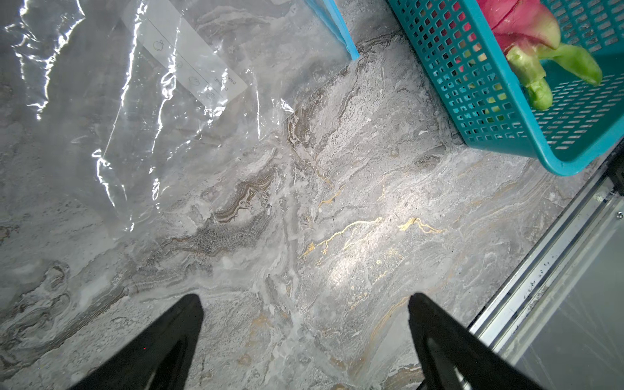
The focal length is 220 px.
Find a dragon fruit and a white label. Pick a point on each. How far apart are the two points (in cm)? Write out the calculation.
Dragon fruit: at (523, 23), depth ≈ 23.1 cm
White label: at (165, 34), depth ≈ 24.1 cm
Offset across the image ≈ 38.7 cm
Depth offset = 24.1 − 23.1 = 1.0 cm
Distance = √(offset across the image² + depth offset²) = √(38.7² + 1.0²) = 38.7 cm
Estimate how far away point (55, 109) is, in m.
0.22
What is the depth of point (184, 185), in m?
0.24
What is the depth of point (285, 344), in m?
0.26
